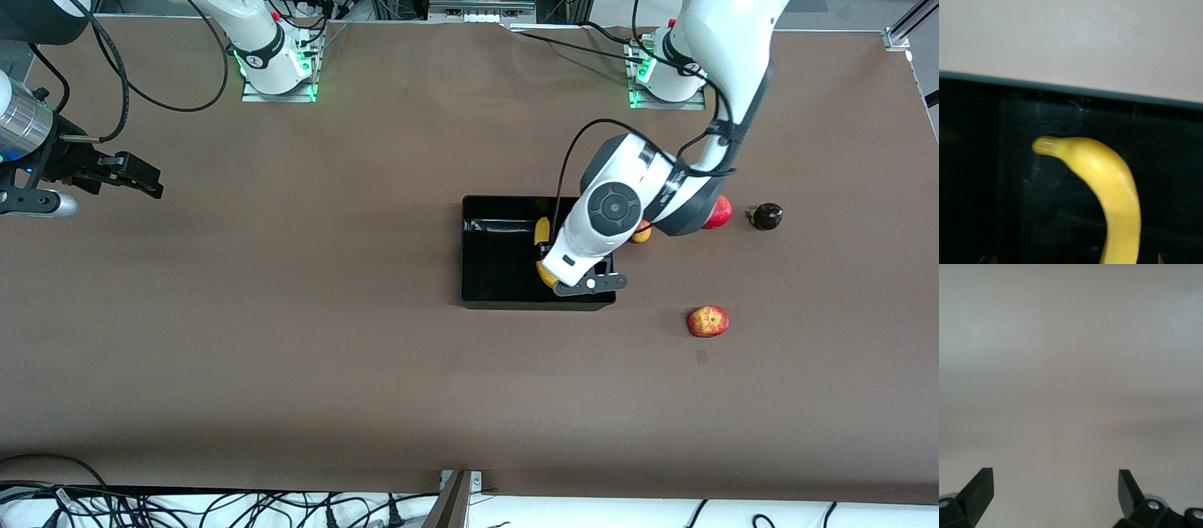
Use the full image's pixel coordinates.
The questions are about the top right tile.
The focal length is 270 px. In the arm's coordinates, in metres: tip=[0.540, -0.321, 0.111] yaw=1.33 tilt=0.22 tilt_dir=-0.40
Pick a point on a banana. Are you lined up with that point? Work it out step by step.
Banana: at (1123, 218)
Going straight down, the gripper lands at: (1090, 185)
Offset right in the image ≈ 0.030 m
Offset up in the image ≈ -0.013 m
Image right, in the arm's axes = (cos(yaw), sin(yaw)) = (cos(1.33), sin(1.33)) = (0.238, 0.971)
Image up, in the arm's axes = (-sin(yaw), cos(yaw)) = (-0.971, 0.238)
Move = offset right × image right + offset up × image up = 0.030 × (0.238, 0.971) + (-0.013) × (-0.971, 0.238) = (0.020, 0.026) m
Goal = tip + move = (0.540, -0.321) + (0.020, 0.026) = (0.560, -0.295) m
Distance to move = √(0.020² + 0.026²) = 0.033 m
Lined up (within 0.02 m)? 0.033 ≥ 0.02, so no
